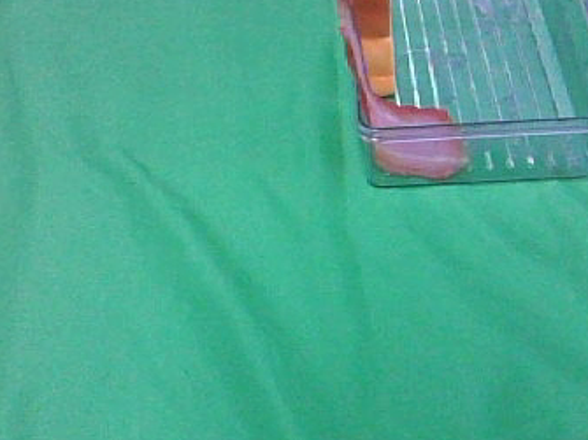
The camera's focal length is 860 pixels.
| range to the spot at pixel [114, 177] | 46.7 centimeters |
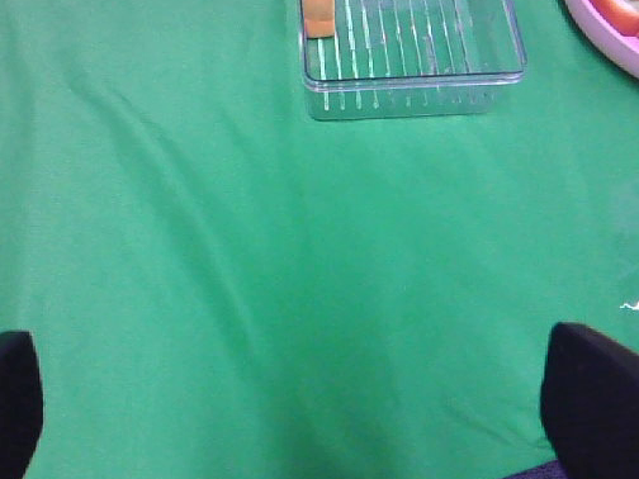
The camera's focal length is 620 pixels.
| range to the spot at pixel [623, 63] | 41.7 centimeters |
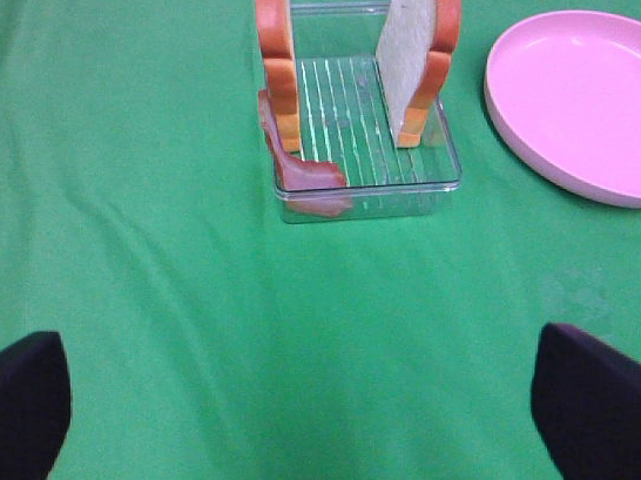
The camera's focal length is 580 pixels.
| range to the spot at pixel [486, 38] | 54.9 centimeters |
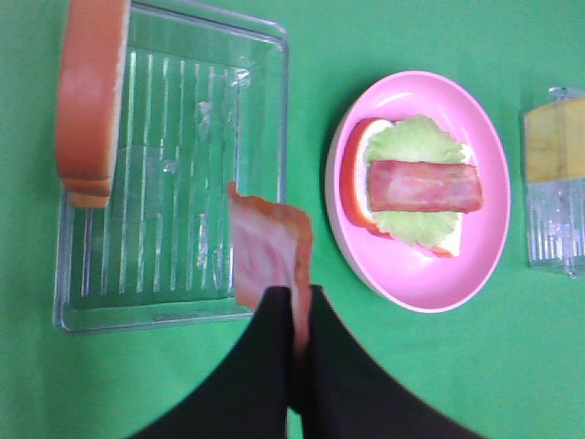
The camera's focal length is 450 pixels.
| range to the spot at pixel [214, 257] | 32.5 centimeters |
